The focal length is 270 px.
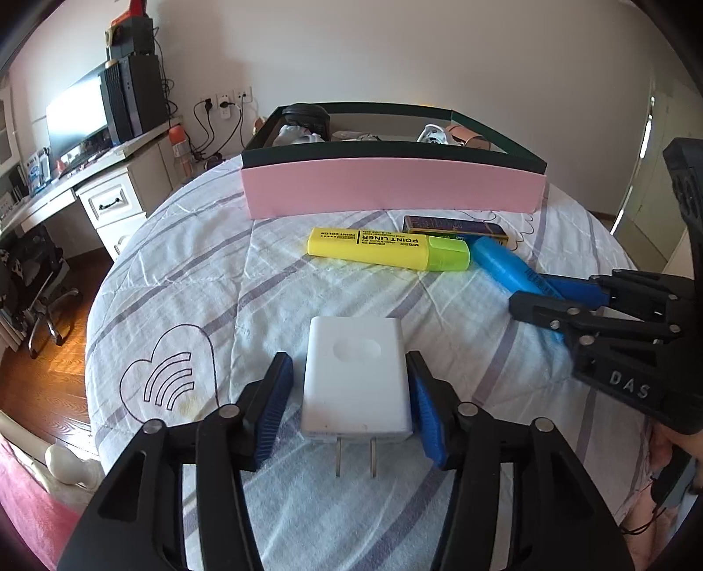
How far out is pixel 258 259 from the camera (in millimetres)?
170

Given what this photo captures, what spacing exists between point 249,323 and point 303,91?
50.55 inches

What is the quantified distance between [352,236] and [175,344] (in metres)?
0.12

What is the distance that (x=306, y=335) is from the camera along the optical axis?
0.13m

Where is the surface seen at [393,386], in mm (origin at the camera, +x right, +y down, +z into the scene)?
(17, 35, 92)

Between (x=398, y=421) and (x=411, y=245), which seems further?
(x=411, y=245)

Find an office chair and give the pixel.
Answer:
(35, 281)

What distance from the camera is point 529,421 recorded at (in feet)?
0.30

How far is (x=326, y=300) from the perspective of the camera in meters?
0.15

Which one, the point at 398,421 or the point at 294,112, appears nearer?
the point at 398,421

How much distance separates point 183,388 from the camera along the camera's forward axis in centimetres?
10.6

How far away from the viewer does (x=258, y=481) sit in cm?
8.1

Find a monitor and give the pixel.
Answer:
(75, 123)

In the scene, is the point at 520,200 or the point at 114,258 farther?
the point at 114,258

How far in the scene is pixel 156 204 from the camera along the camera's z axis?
824mm

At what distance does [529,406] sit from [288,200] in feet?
0.69

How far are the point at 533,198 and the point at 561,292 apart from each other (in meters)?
0.14

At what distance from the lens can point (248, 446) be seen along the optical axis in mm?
63

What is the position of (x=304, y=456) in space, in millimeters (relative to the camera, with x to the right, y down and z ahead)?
(-16, 64, 89)

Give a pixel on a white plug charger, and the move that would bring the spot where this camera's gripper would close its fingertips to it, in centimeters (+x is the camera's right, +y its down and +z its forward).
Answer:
(356,382), offset (0.4, -0.1, -3.7)
